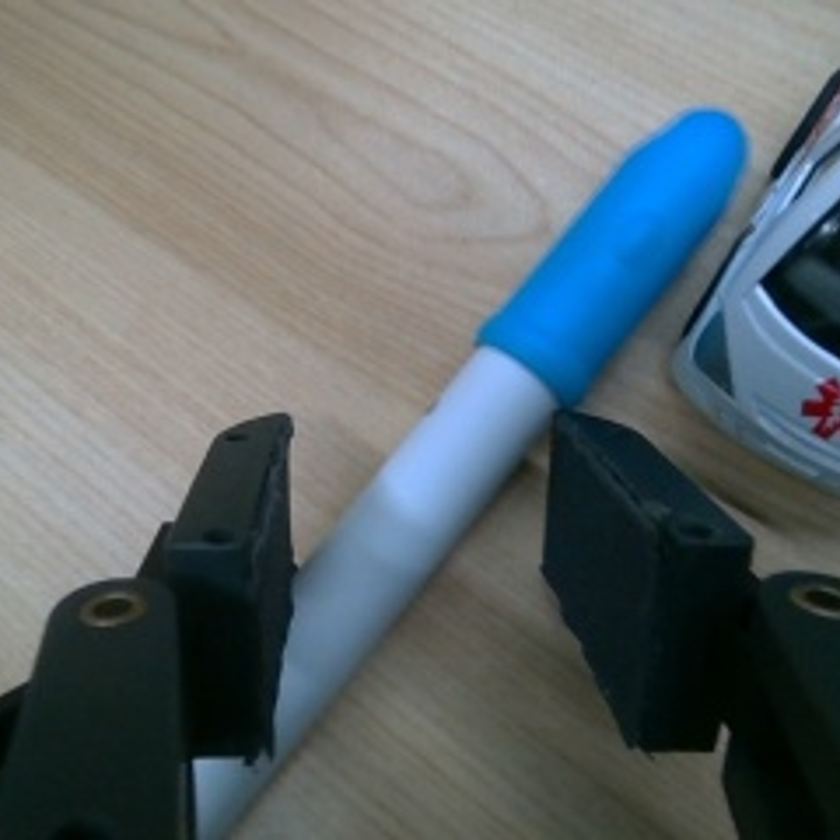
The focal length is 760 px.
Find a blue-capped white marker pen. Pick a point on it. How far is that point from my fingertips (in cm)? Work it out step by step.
Where the fingertips would meet: pixel (415, 464), depth ≈ 11.2 cm
Blue-capped white marker pen: pixel (565, 323), depth ≈ 10.6 cm
Ahead = object depth − fingertip depth = 10.6 − 11.2 = -0.6 cm
Right of the fingertips ≈ 2.0 cm
Down from the fingertips ≈ -2.0 cm
Total distance = √(ahead² + right² + down²) = √((-0.6)² + 2.0² + (-2.0)²) = 2.9 cm
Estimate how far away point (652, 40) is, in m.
0.12
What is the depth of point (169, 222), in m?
0.13
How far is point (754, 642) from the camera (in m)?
0.06
